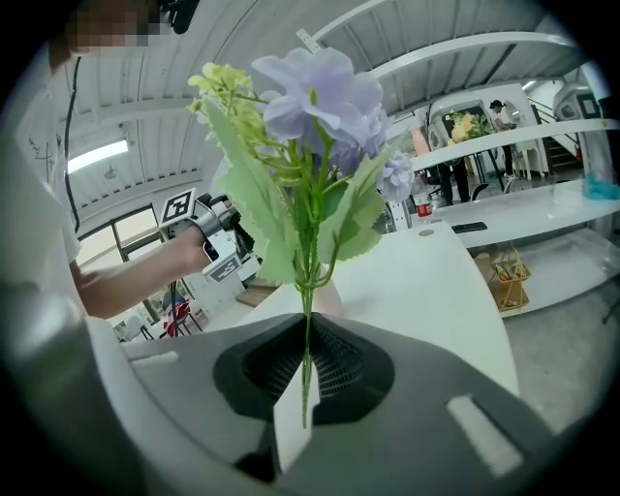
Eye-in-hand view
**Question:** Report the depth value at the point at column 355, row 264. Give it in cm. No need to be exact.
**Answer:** 48

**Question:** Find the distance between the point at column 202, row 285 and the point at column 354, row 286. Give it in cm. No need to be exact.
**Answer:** 284

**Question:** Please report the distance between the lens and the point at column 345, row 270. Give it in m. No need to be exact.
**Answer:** 0.48

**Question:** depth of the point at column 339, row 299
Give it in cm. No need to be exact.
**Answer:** 29

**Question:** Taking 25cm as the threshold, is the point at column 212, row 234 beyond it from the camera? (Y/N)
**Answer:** N

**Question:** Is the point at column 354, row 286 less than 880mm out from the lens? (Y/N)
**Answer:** Y

